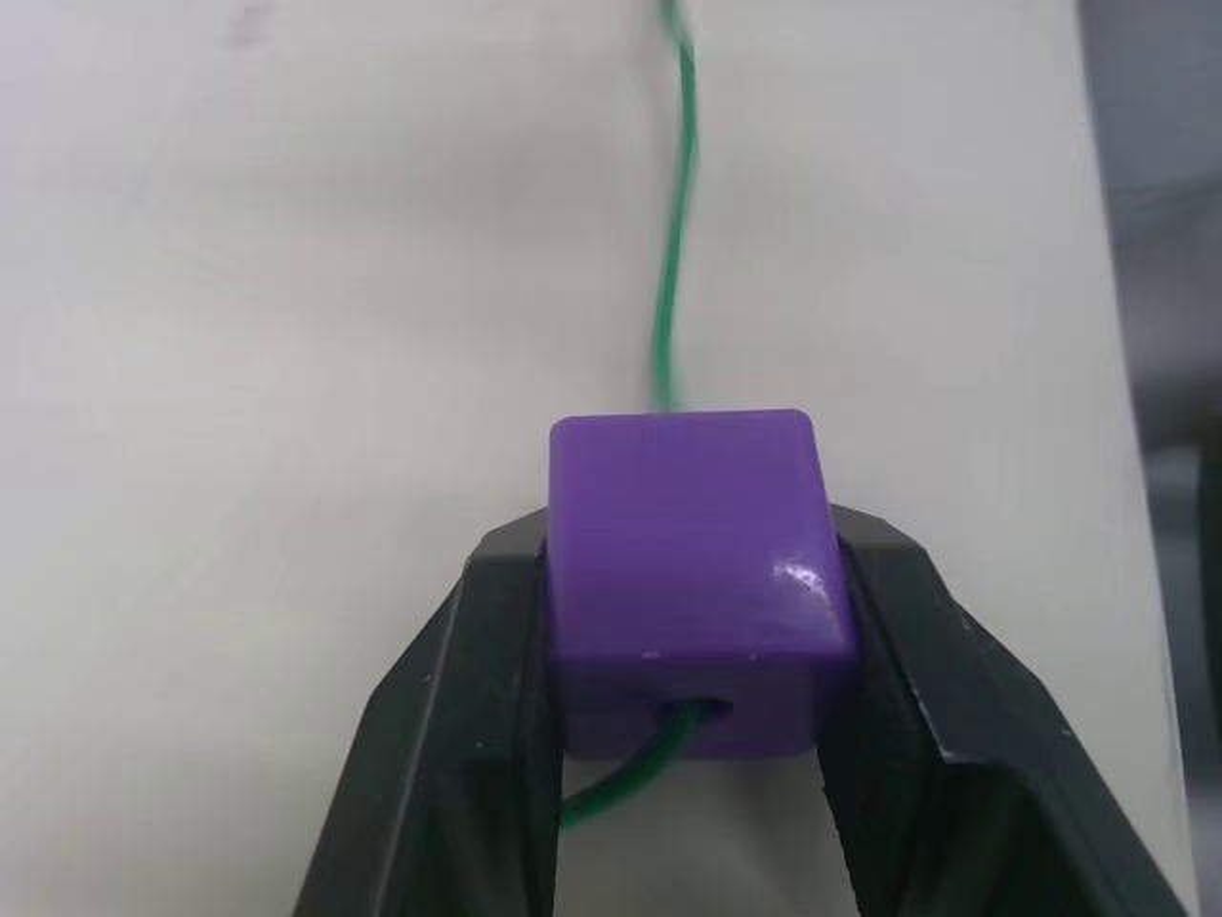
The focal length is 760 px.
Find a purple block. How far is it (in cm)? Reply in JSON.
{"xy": [694, 554], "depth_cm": 7.3}
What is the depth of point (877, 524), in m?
0.082
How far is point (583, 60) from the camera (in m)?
0.142
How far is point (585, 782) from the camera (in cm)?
8.4
